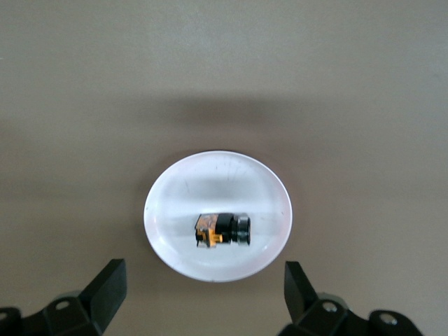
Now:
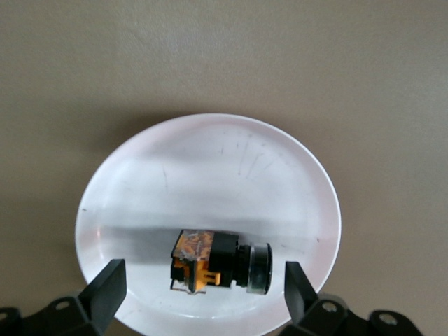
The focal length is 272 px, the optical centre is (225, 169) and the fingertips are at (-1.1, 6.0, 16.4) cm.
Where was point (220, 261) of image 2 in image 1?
[221, 229]
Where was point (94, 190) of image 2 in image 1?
[150, 197]
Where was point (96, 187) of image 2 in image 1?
[151, 196]
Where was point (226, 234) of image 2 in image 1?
[225, 214]
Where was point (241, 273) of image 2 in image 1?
[233, 234]
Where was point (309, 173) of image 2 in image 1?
[269, 176]
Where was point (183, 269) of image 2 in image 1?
[202, 235]
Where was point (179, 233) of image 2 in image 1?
[199, 216]
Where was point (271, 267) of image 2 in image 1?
[250, 229]
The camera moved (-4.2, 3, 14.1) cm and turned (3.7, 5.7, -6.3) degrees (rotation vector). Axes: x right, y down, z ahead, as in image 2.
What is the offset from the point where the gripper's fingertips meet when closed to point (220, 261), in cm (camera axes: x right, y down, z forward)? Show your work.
In image 1: (221, 229)
Lens distortion: small
With the camera's turn undone = (221, 229) rotated by (-3.7, -5.7, 6.3) degrees = (186, 246)
Shift in x = 186 − 220 = -34 px
Pixels from centre = 186 − 225 = -39 px
Depth = (focal length × move right − pixels from centre × move ahead) / shift = (272 × (-4.2) − (-39) × 14.1) / (-34) = (-1142.4 − (-549.9)) / (-34) = -592.5 / (-34) = 17.4 cm
Right of the camera = (x − centre x) × depth / focal length = (220 − 225) × 17.4 / 272 = -0.3 cm
Down from the camera = (y − centre y) × depth / focal length = (261 − 169) × 17.4 / 272 = 5.9 cm
From the fingertips = (right, down, depth) − fingertips = (-0.3, 5.9, 17.4) − (-1.1, 6.0, 16.4) = (0.8, -0.1, 1.0) cm
Between the fingers? maybe
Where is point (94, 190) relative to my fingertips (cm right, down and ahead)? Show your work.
In image 1: (150, 197)
Lens distortion: small
With the camera's turn undone = (150, 197) rotated by (-3.7, -5.7, 6.3) degrees = (116, 206)
Shift in x = 116 − 94 = 22 px
Pixels from centre = 116 − 225 = -109 px
Depth = (focal length × move right − pixels from centre × move ahead) / shift = (272 × (-4.2) − (-109) × 14.1) / 22 = (-1142.4 − (-1536.9)) / 22 = 394.5 / 22 = 17.9 cm
Right of the camera = (x − centre x) × depth / focal length = (94 − 225) × 17.9 / 272 = -8.6 cm
Down from the camera = (y − centre y) × depth / focal length = (190 − 169) × 17.9 / 272 = 1.4 cm
From the fingertips = (right, down, depth) − fingertips = (-8.6, 1.4, 17.9) − (-1.1, 6.0, 16.4) = (-7.5, -4.6, 1.5) cm
Between the fingers? no
